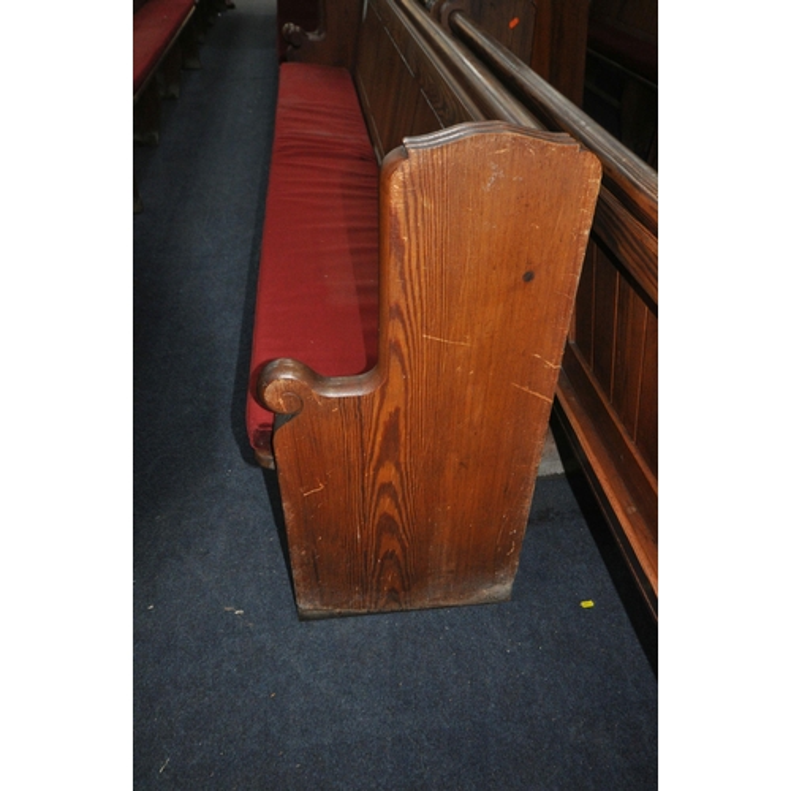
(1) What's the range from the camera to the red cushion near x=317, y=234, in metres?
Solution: 3.07 m.
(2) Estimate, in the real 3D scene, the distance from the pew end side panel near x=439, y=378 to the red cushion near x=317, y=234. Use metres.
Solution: 0.94 m.
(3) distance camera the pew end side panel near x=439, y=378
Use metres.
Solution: 2.27 m.
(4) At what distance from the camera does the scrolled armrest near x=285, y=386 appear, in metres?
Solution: 2.20 m.
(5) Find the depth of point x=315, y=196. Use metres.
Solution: 3.32 m.
